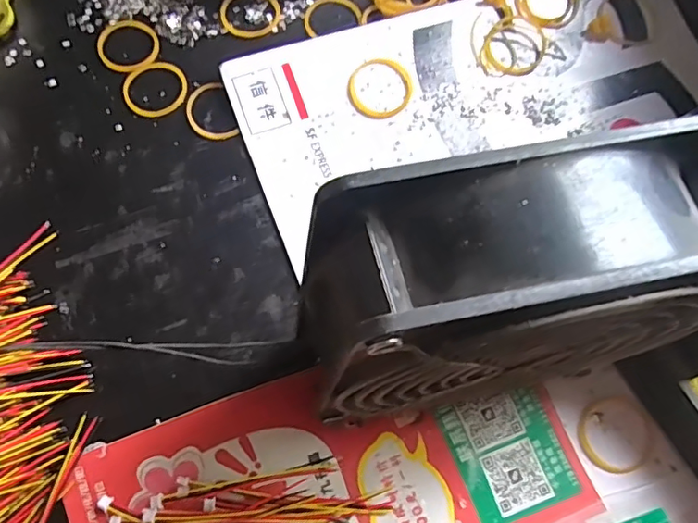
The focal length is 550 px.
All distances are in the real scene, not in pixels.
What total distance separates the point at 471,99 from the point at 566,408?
0.502 feet

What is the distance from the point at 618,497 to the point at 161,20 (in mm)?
301

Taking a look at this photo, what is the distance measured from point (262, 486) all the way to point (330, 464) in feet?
0.091

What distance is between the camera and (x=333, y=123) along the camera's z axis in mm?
272

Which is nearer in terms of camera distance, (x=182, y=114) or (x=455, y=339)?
(x=455, y=339)

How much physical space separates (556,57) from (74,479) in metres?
0.302

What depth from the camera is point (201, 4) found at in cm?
28.7

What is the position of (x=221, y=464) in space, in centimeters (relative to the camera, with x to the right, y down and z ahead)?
(-5.0, 7.9, 20.4)

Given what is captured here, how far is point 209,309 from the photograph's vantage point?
0.234 m

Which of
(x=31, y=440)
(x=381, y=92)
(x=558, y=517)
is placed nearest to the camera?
(x=31, y=440)

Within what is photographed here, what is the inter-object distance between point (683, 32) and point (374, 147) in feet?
0.584

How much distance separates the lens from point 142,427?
0.211 m

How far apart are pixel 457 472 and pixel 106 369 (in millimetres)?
149

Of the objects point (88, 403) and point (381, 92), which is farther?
point (381, 92)

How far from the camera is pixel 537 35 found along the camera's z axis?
0.306m

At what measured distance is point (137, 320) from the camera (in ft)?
0.740

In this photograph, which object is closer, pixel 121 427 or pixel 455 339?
pixel 455 339

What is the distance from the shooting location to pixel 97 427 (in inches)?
8.09

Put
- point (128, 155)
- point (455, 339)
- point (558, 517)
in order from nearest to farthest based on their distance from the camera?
point (455, 339) < point (558, 517) < point (128, 155)

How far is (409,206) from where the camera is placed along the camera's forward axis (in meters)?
0.142

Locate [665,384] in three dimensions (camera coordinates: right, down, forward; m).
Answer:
(0.122, 0.049, 0.230)

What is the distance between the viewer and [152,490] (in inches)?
7.92

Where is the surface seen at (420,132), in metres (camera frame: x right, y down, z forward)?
(0.033, -0.061, 0.278)
